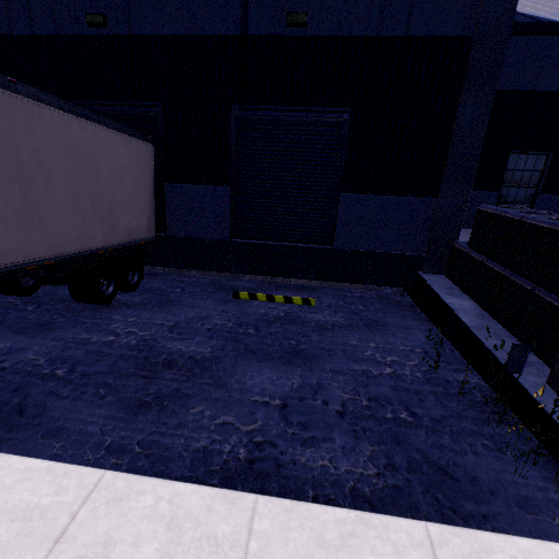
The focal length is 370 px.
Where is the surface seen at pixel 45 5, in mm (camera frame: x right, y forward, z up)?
(-5973, 9714, 6910)

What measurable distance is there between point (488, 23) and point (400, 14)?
187 cm

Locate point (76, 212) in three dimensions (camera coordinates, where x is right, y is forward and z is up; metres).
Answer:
(-3.93, 7.03, 1.27)

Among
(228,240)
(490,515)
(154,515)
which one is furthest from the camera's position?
(228,240)

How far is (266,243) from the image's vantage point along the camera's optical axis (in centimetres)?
1088

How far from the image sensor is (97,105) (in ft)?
34.6

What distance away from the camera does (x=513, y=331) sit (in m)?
6.63

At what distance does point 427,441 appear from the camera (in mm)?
4384

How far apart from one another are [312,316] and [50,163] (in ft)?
19.7

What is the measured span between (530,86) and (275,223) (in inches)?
438

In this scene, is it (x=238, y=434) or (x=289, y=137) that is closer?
(x=238, y=434)

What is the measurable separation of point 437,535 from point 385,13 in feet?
33.9

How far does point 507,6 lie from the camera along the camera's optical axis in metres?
8.78

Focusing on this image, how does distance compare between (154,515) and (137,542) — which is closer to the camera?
(137,542)

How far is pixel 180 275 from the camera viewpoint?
11864 mm

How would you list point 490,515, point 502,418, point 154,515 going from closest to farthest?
point 154,515 < point 490,515 < point 502,418

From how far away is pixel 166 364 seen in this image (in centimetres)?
577

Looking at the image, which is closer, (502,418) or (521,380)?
(502,418)

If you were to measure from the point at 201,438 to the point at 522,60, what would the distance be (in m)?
16.9

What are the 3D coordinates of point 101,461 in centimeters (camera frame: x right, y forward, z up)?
(-184, 354, -189)

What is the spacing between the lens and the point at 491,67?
29.8ft

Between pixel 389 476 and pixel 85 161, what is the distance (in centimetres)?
749

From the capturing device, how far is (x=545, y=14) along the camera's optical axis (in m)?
9.97
